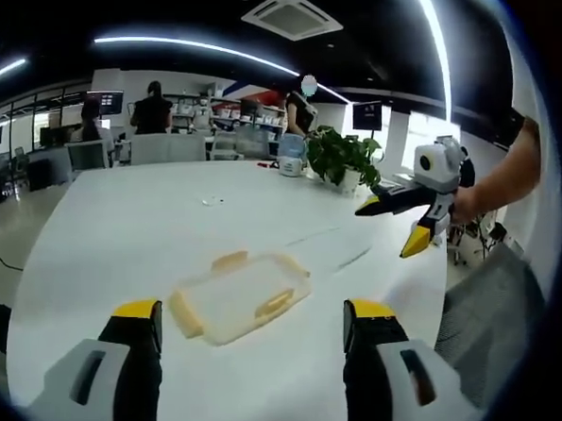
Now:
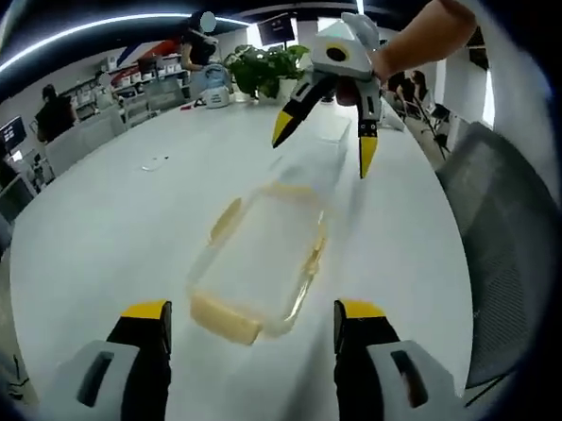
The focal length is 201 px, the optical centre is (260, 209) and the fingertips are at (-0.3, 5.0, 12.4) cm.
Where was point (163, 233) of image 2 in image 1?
[186, 250]
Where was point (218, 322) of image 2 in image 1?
[180, 313]
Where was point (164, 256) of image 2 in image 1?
[176, 263]
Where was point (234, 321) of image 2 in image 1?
[189, 317]
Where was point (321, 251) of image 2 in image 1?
[278, 312]
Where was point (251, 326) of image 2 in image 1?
[196, 324]
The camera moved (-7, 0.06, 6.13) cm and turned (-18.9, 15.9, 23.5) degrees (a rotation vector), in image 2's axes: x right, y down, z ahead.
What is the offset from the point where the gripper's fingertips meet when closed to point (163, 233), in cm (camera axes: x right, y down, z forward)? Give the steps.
Match in image 1: (186, 250)
Lens distortion: too large to triangulate
Depth ≈ 23.5 cm
Right of the camera ≈ -12.3 cm
Down from the camera ≈ 3.1 cm
From the fingertips = (right, down, depth) − fingertips = (-12.3, 3.1, 23.5) − (-0.3, 5.0, 12.4) = (-12.0, -1.9, 11.1) cm
Between the fingers? no
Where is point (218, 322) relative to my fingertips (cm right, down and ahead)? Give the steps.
Match in image 1: (180, 313)
Lens distortion: significant, but it mostly cancels in the depth
Corrected for the turn = (180, 313) rotated by (18.9, -15.9, -23.5) degrees = (161, 281)
Parallax in x = 161 − 218 = -57 px
Pixels from centre = 161 − 260 = -99 px
Depth = (focal length × move right − pixels from centre × move ahead) / parallax = (201 × (-7) − (-99) × 6.13) / (-57) = (-1407 − (-606.87)) / (-57) = -800.13 / (-57) = 14.0 cm
Right of the camera ≈ -3.3 cm
Down from the camera ≈ 9.0 cm
From the fingertips = (right, down, depth) − fingertips = (-3.3, 9.0, 14.0) − (-0.3, 5.0, 12.4) = (-3.0, 4.0, 1.6) cm
Between the fingers? no
